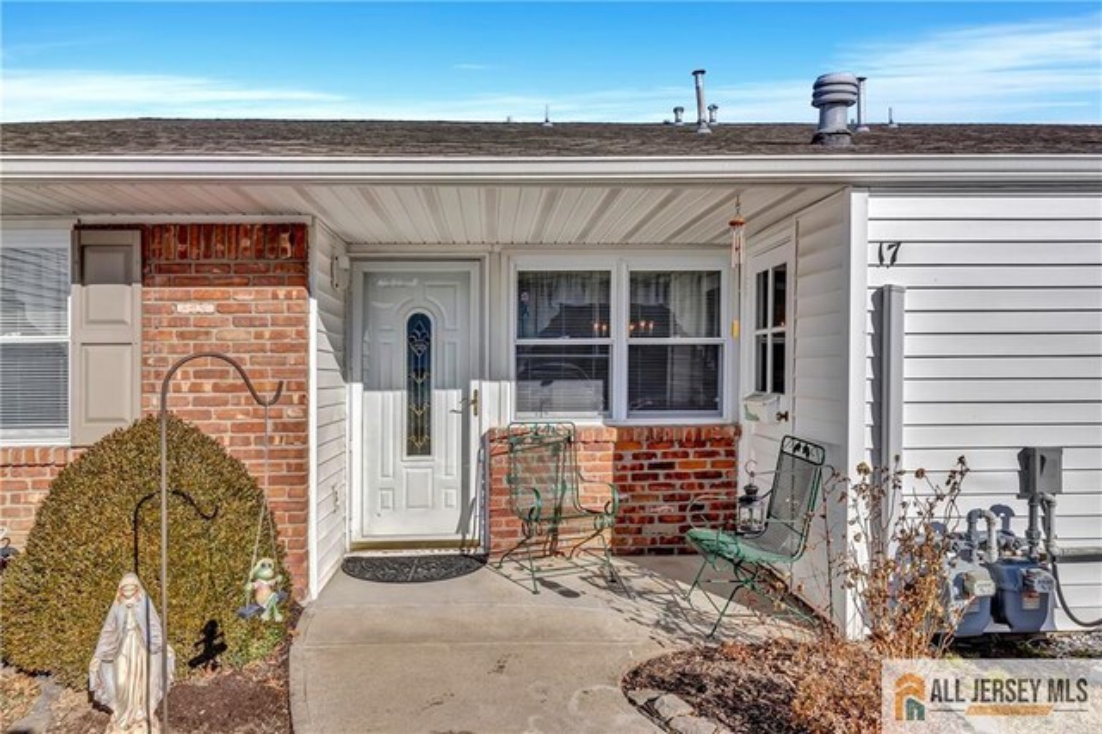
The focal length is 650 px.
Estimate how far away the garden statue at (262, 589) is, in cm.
286.3
